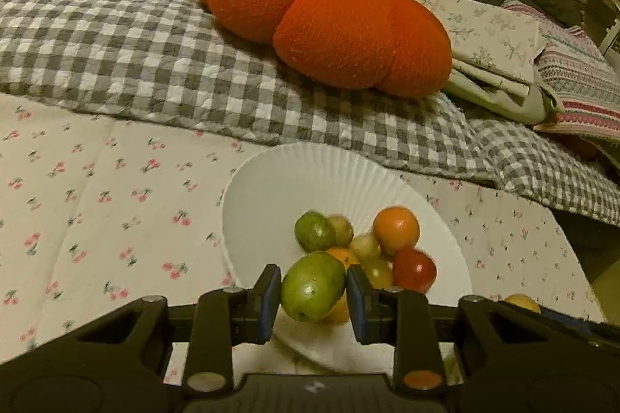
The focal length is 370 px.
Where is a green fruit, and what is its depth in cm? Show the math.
Pixel: (312, 286)
Opposite edges: (291, 317), (332, 256)
Size in the image = sqrt((332 - 291)**2 + (317 - 256)**2) = 73 px
Actual size ~ 3.2 cm
Distance from the camera = focal length * actual size / size in the image = 370 * 3.2 / 73 = 16.2 cm
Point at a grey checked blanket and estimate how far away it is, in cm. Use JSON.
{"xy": [131, 45], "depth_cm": 32.3}
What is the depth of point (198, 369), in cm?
6.4
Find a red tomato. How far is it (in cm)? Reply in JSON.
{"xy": [413, 266], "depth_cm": 26.6}
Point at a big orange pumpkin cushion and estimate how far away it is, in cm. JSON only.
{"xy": [344, 34], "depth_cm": 34.5}
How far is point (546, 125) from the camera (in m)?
0.604
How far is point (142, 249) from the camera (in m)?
0.243
